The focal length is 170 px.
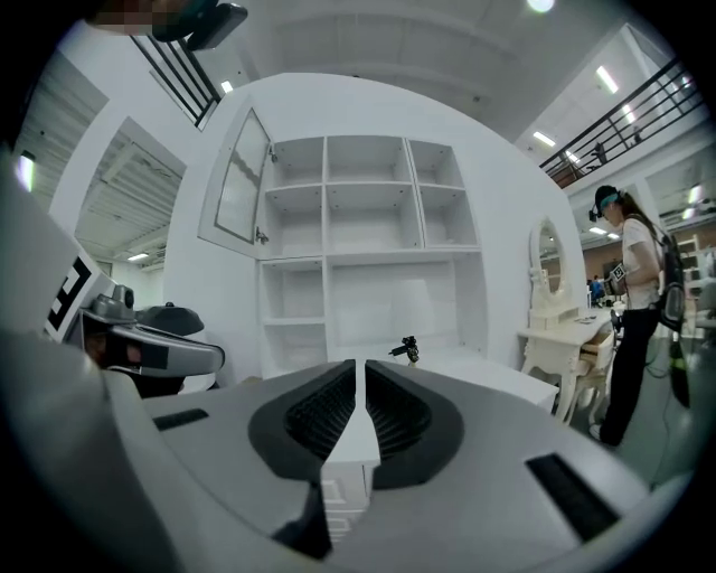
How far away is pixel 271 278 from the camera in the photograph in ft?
2.166

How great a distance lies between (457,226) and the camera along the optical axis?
29.75 inches

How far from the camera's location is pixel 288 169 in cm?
82.5

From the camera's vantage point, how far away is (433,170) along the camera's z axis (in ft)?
2.877

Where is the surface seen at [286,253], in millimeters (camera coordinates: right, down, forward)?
(-372, -144, 811)

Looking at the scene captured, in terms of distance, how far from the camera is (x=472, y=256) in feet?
2.248

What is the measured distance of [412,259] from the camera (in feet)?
2.449

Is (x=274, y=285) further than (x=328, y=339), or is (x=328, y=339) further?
(x=274, y=285)

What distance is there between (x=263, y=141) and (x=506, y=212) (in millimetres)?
1470

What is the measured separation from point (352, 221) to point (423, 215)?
36.4 cm

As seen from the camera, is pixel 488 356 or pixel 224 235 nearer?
pixel 224 235

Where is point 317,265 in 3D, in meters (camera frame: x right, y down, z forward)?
(-0.182, -0.068, 0.695)

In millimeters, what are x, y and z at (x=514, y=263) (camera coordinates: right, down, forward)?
(1005, -121, 884)

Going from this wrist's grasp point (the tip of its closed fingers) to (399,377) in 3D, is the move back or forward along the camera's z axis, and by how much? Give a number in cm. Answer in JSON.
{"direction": "back", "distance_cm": 2.6}

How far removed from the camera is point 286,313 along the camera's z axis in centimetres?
78.4

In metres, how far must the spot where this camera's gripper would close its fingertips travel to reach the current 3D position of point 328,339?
0.497

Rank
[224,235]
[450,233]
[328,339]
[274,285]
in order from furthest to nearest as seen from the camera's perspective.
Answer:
[450,233] → [274,285] → [328,339] → [224,235]

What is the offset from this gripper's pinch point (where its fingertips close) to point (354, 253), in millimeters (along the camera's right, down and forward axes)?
(-16, -155, 490)

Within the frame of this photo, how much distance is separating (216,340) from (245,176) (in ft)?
2.925

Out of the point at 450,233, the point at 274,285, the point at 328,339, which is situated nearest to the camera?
the point at 328,339

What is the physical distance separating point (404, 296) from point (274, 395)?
2.660ft

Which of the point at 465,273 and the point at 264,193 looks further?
the point at 465,273

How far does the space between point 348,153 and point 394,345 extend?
1017 millimetres

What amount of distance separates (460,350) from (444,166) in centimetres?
97.2

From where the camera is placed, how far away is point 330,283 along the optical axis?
2.161 feet

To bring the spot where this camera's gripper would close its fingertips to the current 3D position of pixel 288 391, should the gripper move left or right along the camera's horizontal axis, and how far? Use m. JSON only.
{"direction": "left", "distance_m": 0.026}

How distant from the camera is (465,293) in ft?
2.461
